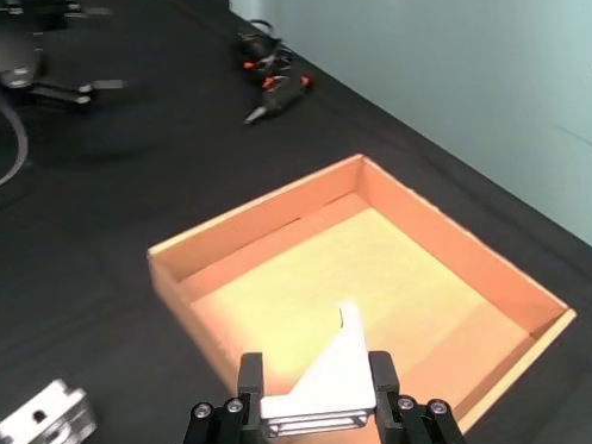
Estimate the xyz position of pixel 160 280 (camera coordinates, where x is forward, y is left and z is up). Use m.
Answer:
(0.310, 0.091, -0.039)

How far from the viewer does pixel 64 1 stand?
1.170 ft

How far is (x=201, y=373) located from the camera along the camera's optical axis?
0.290m

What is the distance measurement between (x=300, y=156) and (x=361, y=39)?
0.534 metres

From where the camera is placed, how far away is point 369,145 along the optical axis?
0.488 meters

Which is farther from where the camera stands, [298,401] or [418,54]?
[418,54]

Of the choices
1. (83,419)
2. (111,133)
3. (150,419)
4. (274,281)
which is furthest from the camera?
(111,133)

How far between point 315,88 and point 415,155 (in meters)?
0.153

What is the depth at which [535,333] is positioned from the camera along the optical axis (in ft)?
1.111

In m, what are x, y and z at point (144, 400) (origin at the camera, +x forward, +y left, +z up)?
(0.274, 0.089, -0.105)

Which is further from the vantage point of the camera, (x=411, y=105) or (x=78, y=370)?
(x=411, y=105)

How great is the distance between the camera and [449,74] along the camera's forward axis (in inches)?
30.41

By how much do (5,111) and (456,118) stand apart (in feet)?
2.208

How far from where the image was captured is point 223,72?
0.565m

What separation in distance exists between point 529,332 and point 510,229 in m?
0.110

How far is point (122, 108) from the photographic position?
483mm

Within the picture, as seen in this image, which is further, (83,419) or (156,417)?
(156,417)

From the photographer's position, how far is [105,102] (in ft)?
1.596

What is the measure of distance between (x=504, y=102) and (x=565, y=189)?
0.514 feet

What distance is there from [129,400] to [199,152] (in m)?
0.245

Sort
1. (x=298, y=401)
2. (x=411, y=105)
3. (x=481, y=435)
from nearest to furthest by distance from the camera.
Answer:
1. (x=298, y=401)
2. (x=481, y=435)
3. (x=411, y=105)

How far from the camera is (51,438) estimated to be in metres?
0.226

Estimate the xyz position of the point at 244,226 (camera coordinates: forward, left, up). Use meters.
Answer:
(0.352, 0.039, -0.003)
